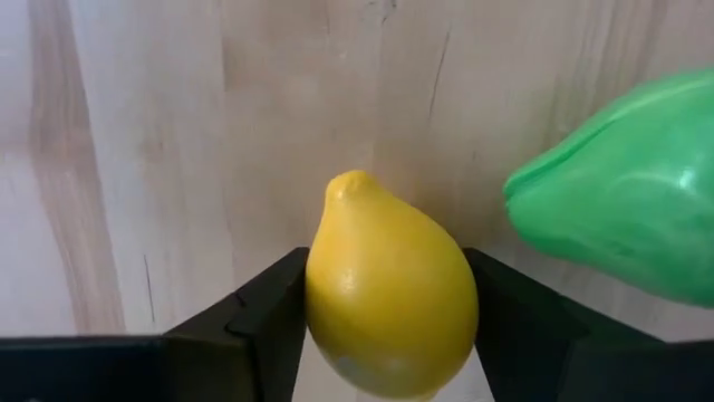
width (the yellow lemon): 4.5cm
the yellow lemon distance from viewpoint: 8.0cm
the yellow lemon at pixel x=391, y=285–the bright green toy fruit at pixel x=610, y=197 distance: 4.6cm
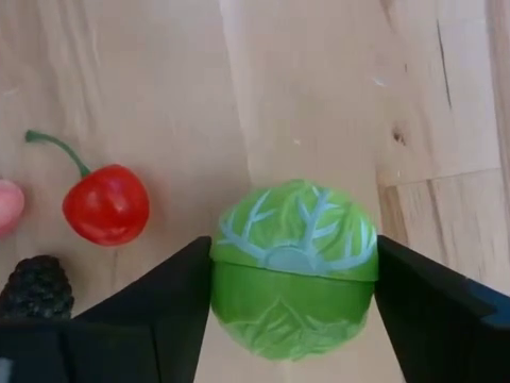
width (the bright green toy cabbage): 4.3cm
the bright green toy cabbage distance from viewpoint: 8.5cm
